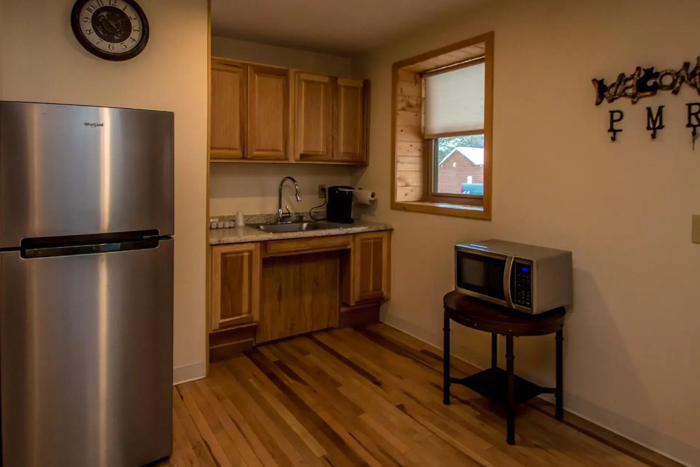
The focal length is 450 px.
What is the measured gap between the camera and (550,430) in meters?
2.46

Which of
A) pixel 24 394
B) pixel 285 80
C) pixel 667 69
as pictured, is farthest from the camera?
pixel 285 80

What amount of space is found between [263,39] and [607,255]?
2.94 metres

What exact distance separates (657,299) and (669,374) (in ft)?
1.15

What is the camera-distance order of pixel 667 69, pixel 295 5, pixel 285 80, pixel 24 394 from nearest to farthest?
pixel 24 394
pixel 667 69
pixel 295 5
pixel 285 80

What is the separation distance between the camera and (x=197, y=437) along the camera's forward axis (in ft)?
7.51

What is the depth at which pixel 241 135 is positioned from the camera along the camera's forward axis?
3.34 m

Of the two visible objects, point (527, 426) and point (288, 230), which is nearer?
point (527, 426)

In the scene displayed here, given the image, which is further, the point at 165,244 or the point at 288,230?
the point at 288,230

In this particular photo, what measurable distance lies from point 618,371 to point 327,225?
90.7 inches

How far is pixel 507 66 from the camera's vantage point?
284 cm

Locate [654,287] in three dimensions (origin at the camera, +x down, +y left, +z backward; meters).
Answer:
(0.25, -1.46, -2.26)

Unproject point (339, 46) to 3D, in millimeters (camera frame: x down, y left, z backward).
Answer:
(-1626, 97, -3877)

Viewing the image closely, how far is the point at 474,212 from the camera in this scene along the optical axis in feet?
10.2

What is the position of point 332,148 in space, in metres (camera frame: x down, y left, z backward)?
(-0.73, 0.15, -3.86)

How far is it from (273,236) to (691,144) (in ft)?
7.89

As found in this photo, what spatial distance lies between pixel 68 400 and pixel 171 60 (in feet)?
6.32

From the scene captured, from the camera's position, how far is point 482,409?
8.70 feet

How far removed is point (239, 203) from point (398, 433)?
221 centimetres

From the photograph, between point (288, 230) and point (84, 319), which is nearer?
point (84, 319)

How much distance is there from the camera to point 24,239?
65.8 inches

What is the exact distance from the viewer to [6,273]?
1642 millimetres

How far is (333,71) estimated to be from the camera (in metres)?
4.18
